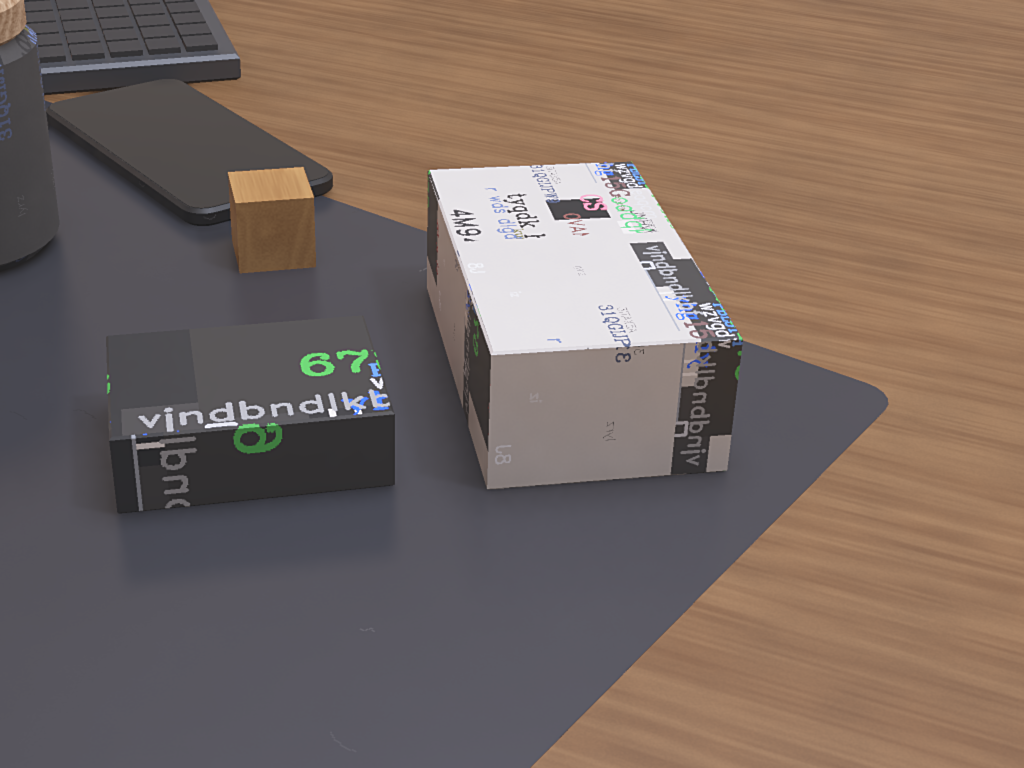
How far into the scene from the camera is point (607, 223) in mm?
570

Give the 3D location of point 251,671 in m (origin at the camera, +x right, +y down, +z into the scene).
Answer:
(-0.071, 0.078, 0.436)

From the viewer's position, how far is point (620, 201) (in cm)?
58.7

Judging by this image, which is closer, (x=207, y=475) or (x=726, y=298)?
(x=207, y=475)

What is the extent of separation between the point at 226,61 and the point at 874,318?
373 millimetres

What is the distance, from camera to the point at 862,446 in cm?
54.4

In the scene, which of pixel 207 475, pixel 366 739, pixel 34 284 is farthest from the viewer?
pixel 34 284

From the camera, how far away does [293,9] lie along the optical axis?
3.050ft

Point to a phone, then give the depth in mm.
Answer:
(177, 145), 728 mm

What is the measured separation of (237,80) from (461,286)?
33.6cm

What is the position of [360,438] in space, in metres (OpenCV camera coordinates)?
(-0.047, 0.017, 0.502)

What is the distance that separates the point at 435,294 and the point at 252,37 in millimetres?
339

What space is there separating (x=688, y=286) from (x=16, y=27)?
0.274m

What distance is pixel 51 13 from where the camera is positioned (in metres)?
0.856

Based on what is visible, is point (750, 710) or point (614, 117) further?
point (614, 117)

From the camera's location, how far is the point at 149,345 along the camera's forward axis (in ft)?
1.740

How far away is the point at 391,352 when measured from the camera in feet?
1.931

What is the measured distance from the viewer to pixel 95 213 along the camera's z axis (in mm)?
683
